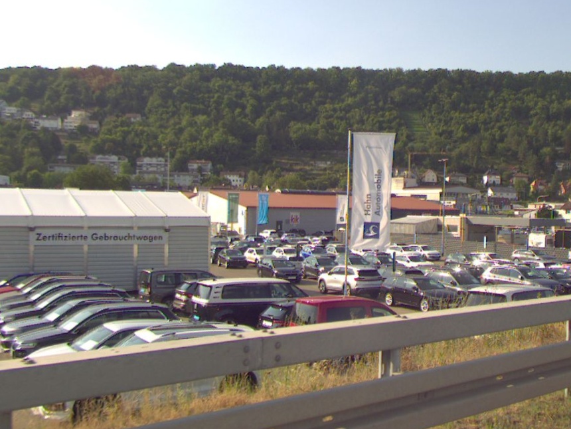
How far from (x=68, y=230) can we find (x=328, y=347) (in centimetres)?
2064

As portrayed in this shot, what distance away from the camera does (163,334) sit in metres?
13.6

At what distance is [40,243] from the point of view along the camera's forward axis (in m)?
33.5

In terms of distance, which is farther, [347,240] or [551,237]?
[551,237]

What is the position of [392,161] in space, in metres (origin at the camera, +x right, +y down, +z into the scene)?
(3.77, -1.78, 22.93)

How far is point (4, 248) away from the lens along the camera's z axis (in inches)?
1290

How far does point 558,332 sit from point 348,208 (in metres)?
16.0

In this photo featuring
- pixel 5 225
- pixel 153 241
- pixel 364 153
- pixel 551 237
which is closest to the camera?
pixel 364 153

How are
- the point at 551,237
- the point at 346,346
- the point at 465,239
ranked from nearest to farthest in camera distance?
the point at 346,346 < the point at 551,237 < the point at 465,239

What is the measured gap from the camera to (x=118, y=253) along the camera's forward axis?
35.3m

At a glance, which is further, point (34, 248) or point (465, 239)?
point (465, 239)

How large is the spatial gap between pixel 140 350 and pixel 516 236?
6949 centimetres

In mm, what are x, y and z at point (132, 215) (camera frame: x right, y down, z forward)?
(-7935, 63, 35534)

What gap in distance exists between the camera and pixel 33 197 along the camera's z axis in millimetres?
36222

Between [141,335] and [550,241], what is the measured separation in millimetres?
62089

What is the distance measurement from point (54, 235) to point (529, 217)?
173ft

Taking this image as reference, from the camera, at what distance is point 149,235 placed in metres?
36.0

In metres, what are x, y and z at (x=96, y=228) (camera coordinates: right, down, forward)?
(-9.54, 0.69, 34.71)

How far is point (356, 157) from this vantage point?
76.5 ft

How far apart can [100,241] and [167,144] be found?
26804mm

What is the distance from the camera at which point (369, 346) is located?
712 inches

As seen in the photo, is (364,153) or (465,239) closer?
(364,153)

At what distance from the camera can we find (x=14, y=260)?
1300 inches
